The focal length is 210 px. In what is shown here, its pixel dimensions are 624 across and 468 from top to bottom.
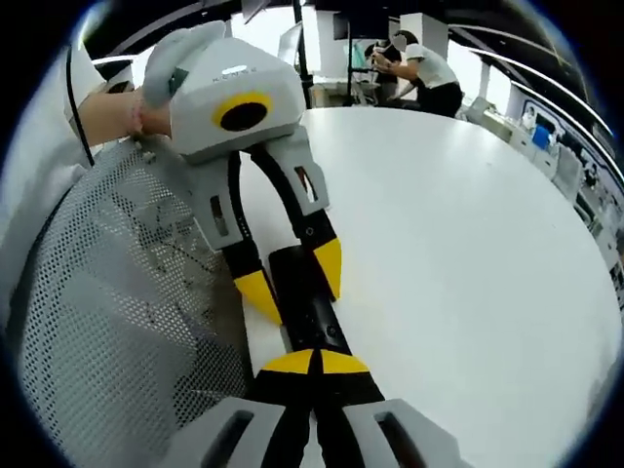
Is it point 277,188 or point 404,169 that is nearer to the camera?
point 277,188

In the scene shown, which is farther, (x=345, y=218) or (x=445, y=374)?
(x=345, y=218)

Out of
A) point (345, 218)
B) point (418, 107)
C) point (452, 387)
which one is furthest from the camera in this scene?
point (418, 107)

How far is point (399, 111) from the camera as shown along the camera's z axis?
582 millimetres

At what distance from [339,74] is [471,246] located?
2.611 metres

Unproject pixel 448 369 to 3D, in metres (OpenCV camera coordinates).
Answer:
(0.108, 0.094, 0.117)

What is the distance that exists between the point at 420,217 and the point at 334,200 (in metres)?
0.107

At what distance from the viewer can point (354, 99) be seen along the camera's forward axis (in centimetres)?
173.0

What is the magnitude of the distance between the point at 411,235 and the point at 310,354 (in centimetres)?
16.6

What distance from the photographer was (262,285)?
0.138 m

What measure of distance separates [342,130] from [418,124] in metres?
0.286

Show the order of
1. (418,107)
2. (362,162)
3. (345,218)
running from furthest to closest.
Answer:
(418,107) > (362,162) > (345,218)

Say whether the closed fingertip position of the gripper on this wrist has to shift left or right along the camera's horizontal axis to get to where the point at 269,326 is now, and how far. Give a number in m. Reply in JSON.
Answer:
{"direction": "left", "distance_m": 0.046}

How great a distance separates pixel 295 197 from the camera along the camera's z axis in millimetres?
135

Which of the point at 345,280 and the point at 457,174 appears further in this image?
the point at 457,174

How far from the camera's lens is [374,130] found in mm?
420

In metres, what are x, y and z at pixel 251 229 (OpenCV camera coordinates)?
(-0.069, -0.023, 0.220)

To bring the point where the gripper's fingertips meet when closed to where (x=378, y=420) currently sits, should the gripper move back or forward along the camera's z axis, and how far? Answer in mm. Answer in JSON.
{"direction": "back", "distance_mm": 80}

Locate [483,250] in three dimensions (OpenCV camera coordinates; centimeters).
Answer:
(20.3, -0.1, 18.5)

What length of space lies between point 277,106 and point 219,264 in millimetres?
151

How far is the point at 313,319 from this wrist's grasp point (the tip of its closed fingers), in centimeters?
1.8

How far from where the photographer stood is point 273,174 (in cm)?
13.8

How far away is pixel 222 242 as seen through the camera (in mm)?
126

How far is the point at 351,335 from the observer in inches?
5.73

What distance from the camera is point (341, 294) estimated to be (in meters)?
0.168

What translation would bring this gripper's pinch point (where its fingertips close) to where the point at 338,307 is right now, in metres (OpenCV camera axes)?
(0.009, -0.009, 0.033)

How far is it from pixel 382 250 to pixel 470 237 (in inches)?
4.93
